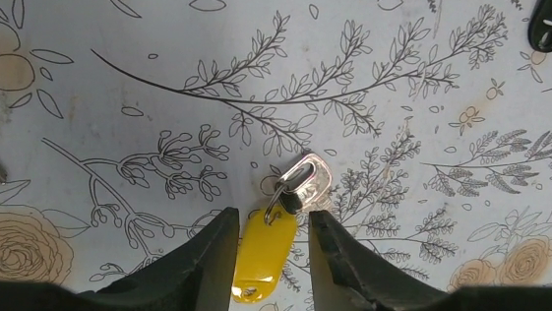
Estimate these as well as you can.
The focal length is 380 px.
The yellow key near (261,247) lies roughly 17 millimetres from the fingertips.
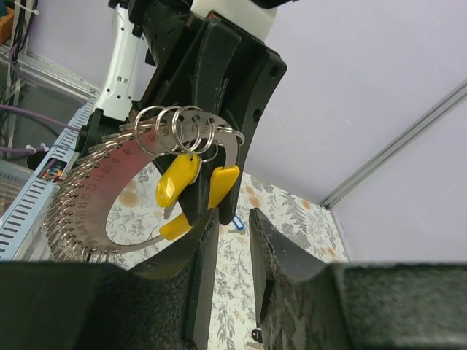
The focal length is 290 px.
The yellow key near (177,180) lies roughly 47 millimetres from the fingertips.
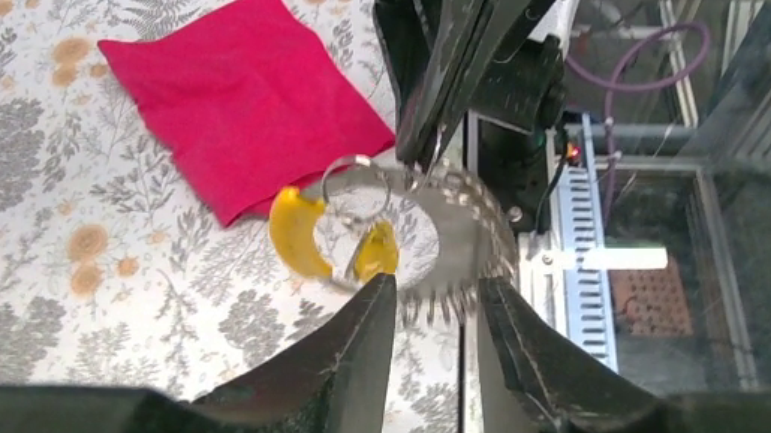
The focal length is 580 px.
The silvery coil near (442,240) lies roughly 34 millimetres from the fingertips.
